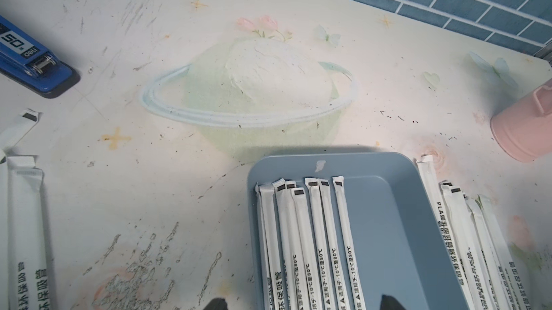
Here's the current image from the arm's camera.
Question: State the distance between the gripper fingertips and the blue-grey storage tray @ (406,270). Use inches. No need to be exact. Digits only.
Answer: 8

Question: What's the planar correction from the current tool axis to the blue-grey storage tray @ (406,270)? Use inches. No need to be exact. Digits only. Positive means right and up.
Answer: (4, -4)

